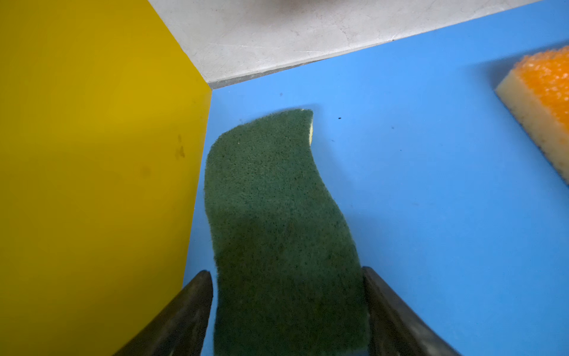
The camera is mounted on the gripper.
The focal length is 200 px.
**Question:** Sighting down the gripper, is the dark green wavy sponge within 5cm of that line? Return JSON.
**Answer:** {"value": true}

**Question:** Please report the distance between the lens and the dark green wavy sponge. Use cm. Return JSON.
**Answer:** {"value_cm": 11.7}

